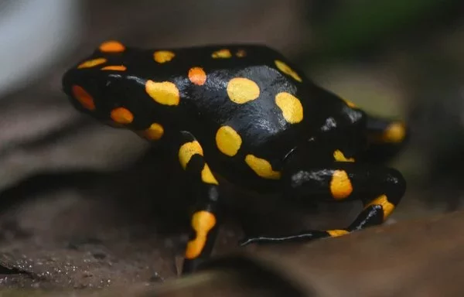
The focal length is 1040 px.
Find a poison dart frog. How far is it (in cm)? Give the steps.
Position in the image: (243, 129)
Opposite edges: (69, 69), (404, 189)
Size in pixels = sqrt((404 - 69)^2 + (189 - 69)^2) = 356 px
Physical size ≈ 3.2 cm
Depth = focal length * physical size / size in pixels = 1040 * 3.2 / 356 = 9.3 cm
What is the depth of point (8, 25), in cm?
11.1
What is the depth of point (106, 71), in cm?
9.3
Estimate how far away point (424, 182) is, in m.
0.10
